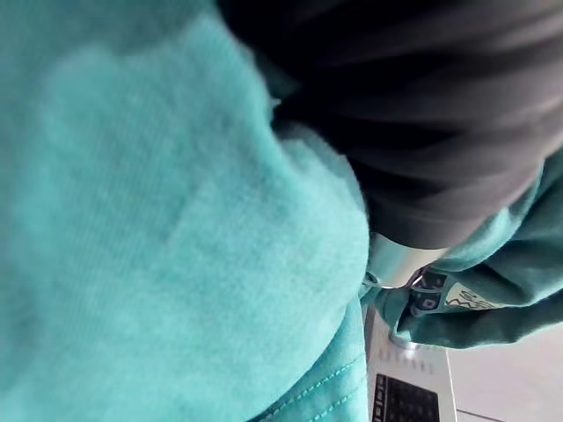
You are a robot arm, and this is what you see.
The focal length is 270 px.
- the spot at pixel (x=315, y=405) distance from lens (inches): 3
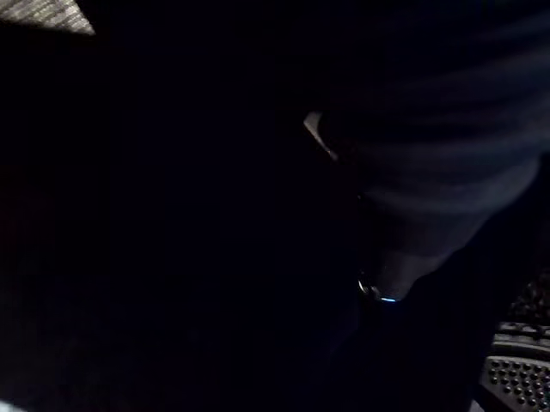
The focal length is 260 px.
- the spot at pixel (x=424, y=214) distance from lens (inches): 3
